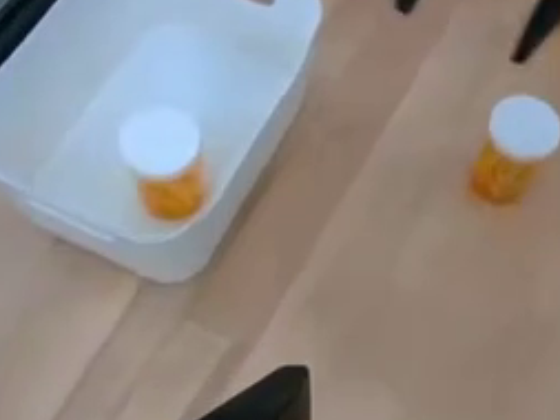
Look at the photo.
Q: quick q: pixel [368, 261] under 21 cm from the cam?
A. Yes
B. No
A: B
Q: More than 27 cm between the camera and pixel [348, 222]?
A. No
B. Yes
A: B
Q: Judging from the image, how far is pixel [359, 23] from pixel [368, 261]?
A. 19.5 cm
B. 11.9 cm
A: A
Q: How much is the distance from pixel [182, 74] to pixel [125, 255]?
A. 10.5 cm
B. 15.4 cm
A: B
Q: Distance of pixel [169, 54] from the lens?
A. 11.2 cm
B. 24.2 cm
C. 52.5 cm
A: C
